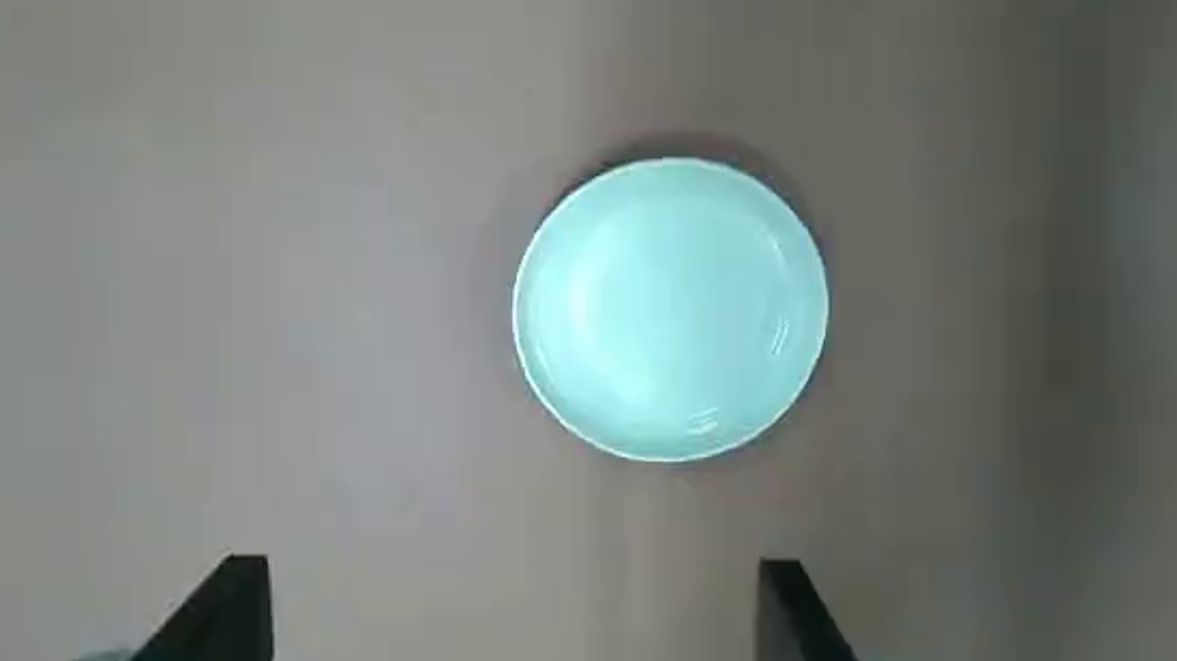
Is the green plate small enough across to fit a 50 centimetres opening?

Yep

